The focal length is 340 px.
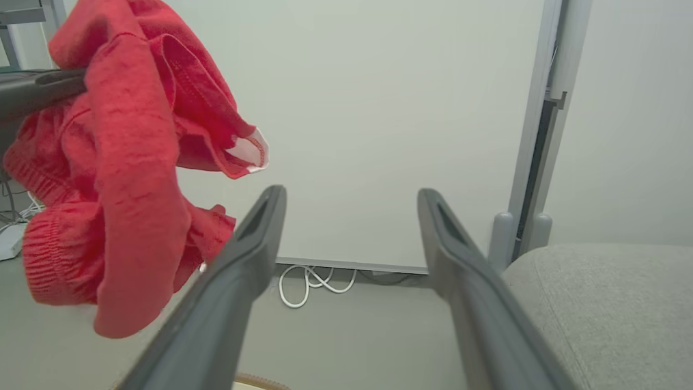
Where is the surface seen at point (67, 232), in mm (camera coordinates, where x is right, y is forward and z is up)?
(-126, 149, -17)

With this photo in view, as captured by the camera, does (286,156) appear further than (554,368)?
Yes

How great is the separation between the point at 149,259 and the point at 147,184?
3.5 cm

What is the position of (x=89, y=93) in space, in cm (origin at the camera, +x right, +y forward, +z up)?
(-11.1, 14.1, 4.4)

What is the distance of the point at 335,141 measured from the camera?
2.329 ft

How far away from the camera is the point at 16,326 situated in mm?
775

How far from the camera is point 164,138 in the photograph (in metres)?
0.142

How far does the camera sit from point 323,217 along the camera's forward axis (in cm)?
79.7

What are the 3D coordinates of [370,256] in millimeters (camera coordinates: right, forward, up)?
(58, 823, -149)

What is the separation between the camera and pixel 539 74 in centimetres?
59.2

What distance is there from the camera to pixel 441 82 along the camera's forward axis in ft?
2.052

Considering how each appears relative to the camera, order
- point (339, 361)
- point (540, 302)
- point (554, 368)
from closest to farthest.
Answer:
1. point (554, 368)
2. point (540, 302)
3. point (339, 361)

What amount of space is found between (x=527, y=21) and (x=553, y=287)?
0.459 meters

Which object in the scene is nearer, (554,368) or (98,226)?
(554,368)

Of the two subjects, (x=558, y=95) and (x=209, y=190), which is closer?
(x=558, y=95)

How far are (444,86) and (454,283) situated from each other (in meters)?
0.620

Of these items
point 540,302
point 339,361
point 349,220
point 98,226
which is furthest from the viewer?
point 349,220

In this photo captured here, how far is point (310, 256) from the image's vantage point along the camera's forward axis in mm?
851

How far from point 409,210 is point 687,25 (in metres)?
0.602

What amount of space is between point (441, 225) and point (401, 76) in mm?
600

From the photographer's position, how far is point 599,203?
676mm

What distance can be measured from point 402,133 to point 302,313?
0.477 meters

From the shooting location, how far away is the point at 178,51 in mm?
186
